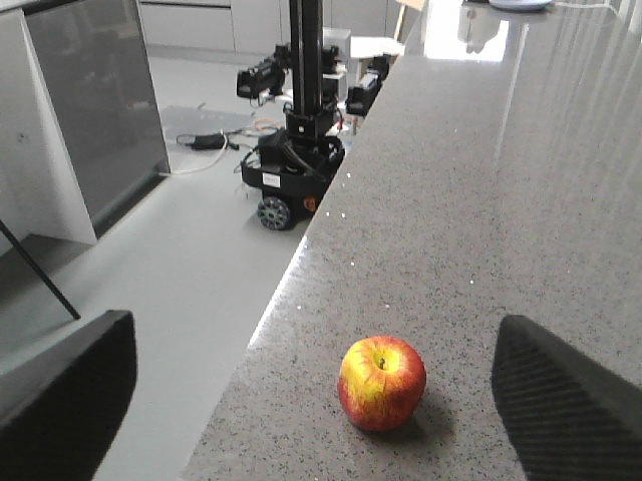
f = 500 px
**So is pixel x=516, y=264 further from the camera than 1.1 metres, would you say?**
No.

**Which object lies further away from the lens, pixel x=439, y=141 or pixel x=482, y=232?**
Pixel x=439, y=141.

**Guess how far pixel x=317, y=391 is from the lens. [metres] No need to be exact.**
0.46 metres.

**Checking: how far is pixel x=227, y=239 from my camera right now (metres)? No need to be exact.**
2.09 metres.

**Report the point-to-point distance between pixel x=439, y=141 and pixel x=516, y=264. [metres] No need to be exact.**
0.36 metres.

**Say the depth of pixel x=117, y=62. [metres] No need to be exact.**
2.07 metres.

**How far is pixel x=442, y=67 from me, looking through this camera (metres)? No need to be exact.**
1.29 metres.

